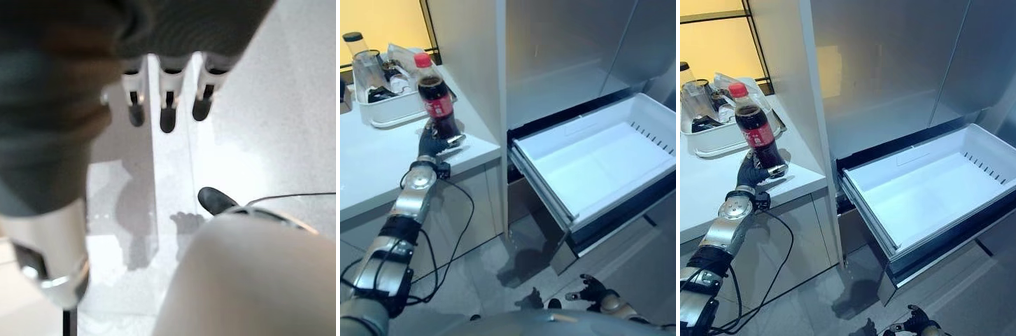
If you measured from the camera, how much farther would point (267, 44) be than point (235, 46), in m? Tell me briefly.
Behind point (235, 46), at a greater camera distance, sits point (267, 44), by 0.606 m.
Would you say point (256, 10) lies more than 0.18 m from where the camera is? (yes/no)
No.
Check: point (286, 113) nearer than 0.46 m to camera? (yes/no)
No.
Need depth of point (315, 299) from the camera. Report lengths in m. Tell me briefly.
Point (315, 299) sits 0.112 m from the camera.
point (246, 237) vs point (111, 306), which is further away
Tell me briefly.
When point (246, 237) and point (111, 306) are compared by camera distance, the farther is point (111, 306).
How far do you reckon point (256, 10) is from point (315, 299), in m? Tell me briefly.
Between point (256, 10) and point (315, 299), the distance is 0.123 m.
